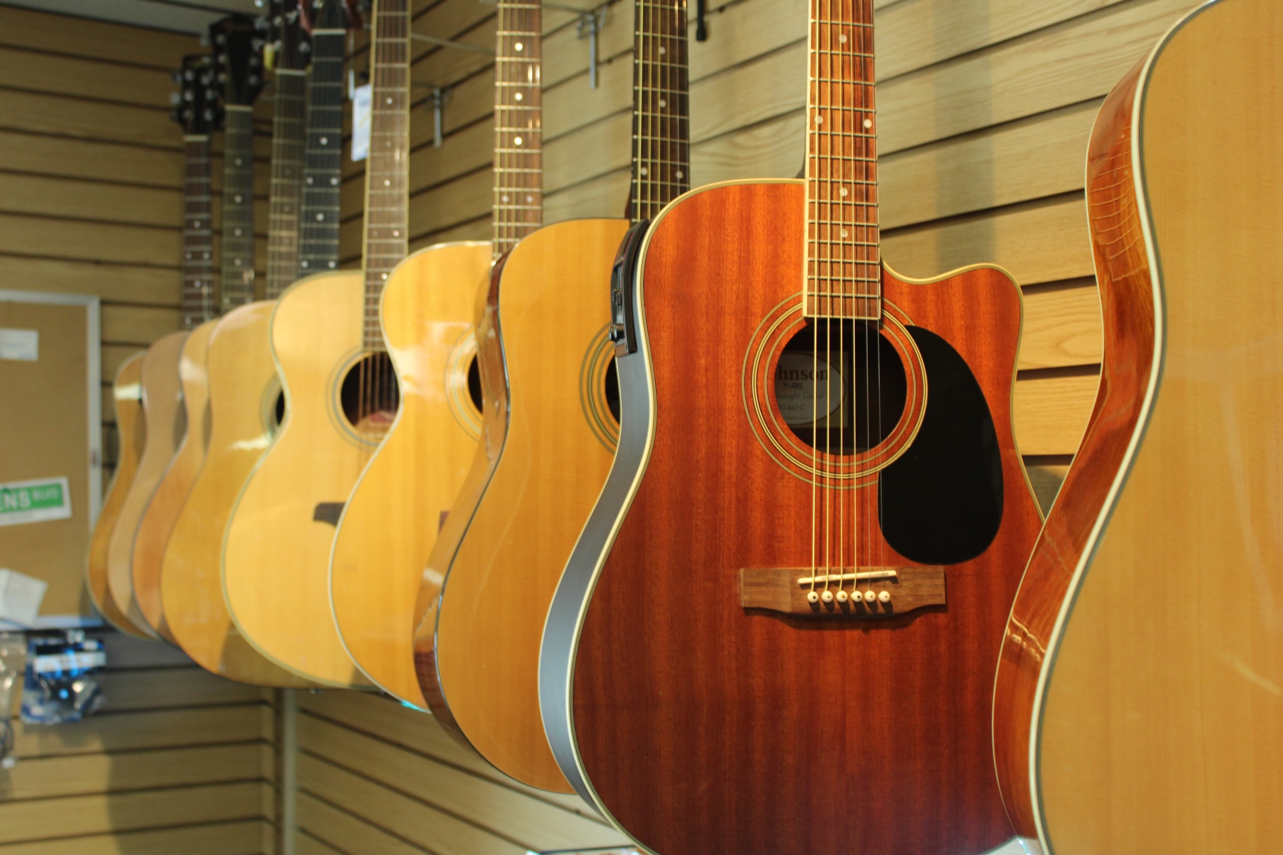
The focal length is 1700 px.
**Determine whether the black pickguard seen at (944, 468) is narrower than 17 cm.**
yes

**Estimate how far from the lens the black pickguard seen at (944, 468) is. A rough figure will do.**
Depth: 52 in.

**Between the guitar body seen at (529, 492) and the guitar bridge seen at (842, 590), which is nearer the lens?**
It's the guitar bridge.

